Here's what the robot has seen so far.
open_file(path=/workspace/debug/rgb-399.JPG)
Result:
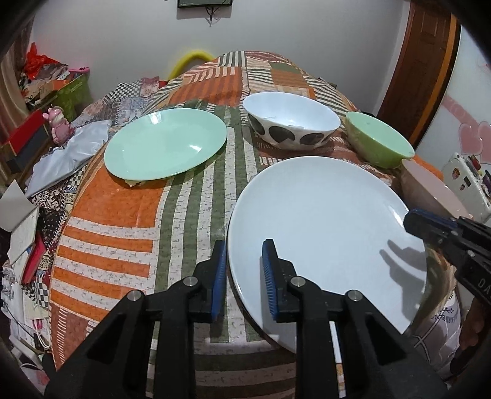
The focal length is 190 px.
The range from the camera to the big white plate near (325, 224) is 16 centimetres.
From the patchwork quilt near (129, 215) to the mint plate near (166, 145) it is 12 centimetres.
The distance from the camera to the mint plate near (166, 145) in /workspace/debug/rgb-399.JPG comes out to 25 centimetres.
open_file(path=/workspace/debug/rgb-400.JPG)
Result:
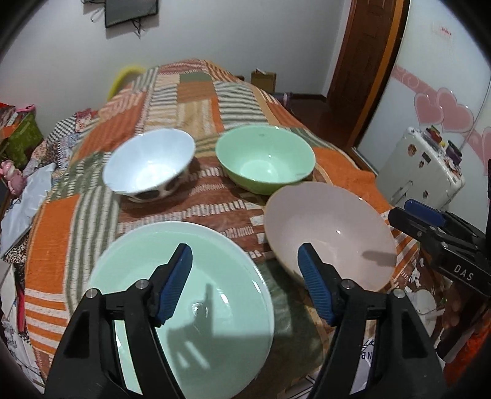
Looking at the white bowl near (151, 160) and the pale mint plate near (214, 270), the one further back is the white bowl.
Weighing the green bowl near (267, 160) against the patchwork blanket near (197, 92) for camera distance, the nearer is the green bowl.
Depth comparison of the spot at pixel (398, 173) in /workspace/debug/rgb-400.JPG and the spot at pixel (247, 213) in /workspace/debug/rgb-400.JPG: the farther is the spot at pixel (398, 173) in /workspace/debug/rgb-400.JPG.
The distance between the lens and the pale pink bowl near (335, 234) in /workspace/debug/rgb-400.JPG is 22 centimetres.
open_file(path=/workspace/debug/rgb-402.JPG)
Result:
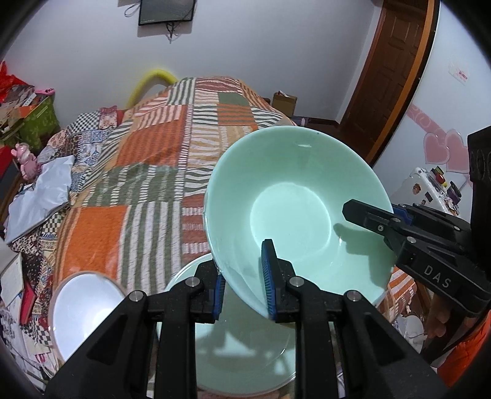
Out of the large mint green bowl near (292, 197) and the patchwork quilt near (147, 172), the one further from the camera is the patchwork quilt.
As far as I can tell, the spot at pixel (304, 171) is 16 centimetres from the camera.
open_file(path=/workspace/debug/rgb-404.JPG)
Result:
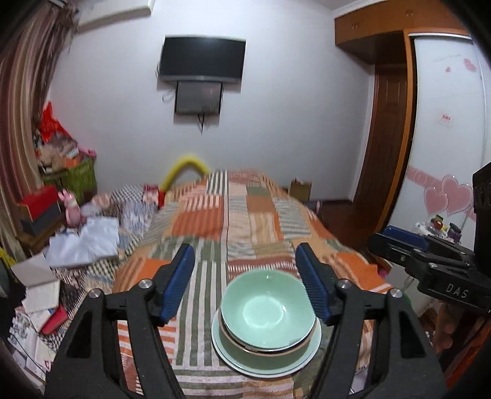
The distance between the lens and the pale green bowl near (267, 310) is 28 centimetres.
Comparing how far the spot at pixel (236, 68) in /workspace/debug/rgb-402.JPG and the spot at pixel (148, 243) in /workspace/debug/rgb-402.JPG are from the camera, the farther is the spot at pixel (236, 68) in /workspace/debug/rgb-402.JPG.
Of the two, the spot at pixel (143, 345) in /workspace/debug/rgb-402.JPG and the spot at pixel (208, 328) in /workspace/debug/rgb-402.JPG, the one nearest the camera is the spot at pixel (143, 345) in /workspace/debug/rgb-402.JPG.
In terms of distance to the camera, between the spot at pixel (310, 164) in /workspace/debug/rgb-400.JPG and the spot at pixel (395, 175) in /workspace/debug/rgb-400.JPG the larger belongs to the spot at pixel (395, 175) in /workspace/debug/rgb-400.JPG.
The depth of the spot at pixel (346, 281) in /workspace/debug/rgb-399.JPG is 13 centimetres.
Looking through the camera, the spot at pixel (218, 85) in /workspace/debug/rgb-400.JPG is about 52 centimetres away.
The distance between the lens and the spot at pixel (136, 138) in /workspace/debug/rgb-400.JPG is 27 centimetres.
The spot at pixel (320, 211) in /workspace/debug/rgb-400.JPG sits 23 centimetres from the camera.
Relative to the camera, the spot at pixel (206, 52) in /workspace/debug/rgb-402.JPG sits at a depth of 115 centimetres.
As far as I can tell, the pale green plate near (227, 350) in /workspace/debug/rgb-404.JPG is 23 centimetres from the camera.
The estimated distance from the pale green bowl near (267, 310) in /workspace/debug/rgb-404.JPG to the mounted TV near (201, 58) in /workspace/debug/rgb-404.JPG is 175 centimetres.
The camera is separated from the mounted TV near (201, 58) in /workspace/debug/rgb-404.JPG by 126 centimetres.
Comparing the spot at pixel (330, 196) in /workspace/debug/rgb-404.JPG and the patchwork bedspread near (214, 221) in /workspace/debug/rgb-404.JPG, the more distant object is the spot at pixel (330, 196) in /workspace/debug/rgb-404.JPG.
